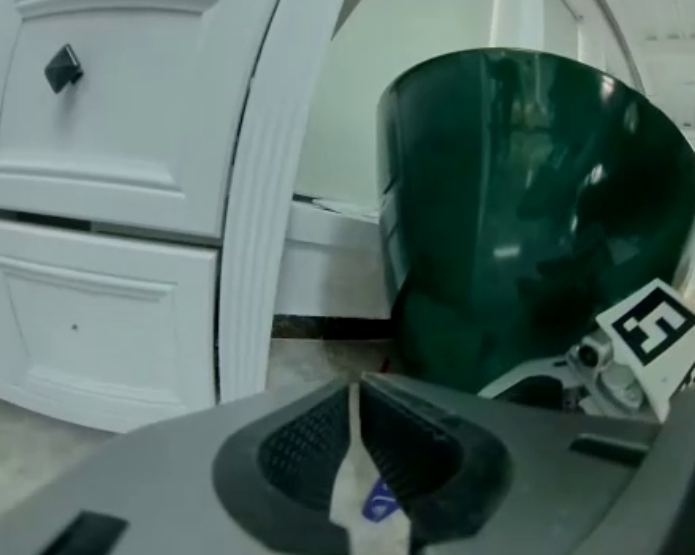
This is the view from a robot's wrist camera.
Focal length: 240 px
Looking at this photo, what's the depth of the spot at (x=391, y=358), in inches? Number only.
31.9
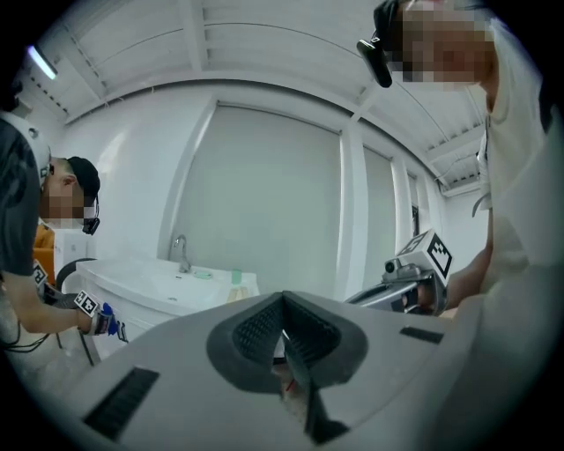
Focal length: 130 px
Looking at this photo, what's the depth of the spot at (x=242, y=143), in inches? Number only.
47.7
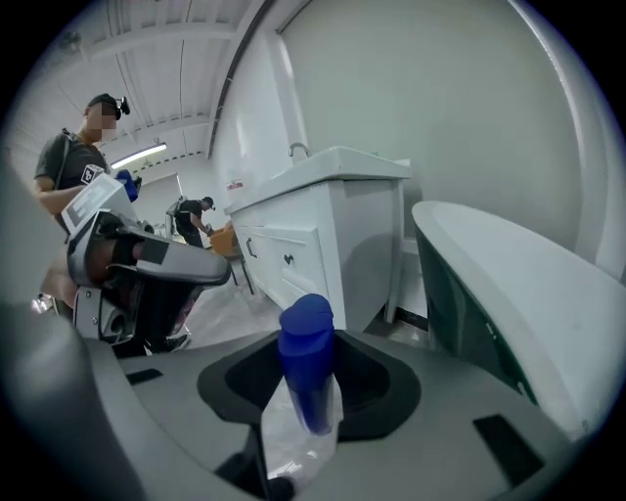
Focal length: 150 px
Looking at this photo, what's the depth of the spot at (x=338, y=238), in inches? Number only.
11.7
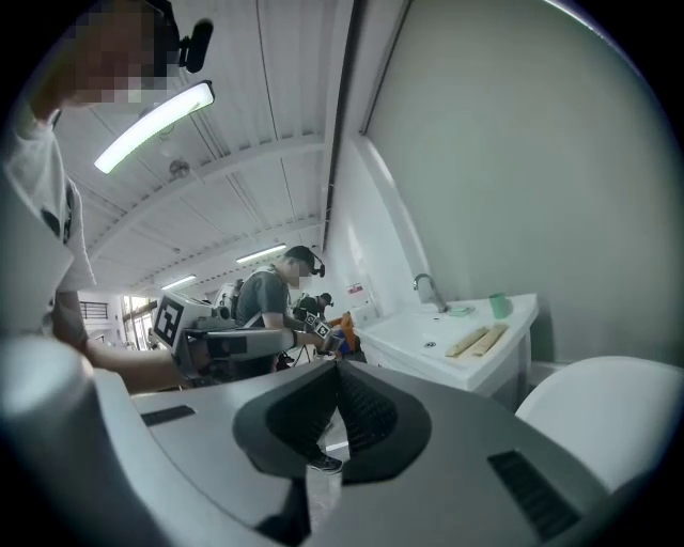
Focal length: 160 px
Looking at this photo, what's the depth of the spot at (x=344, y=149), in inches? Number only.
61.5
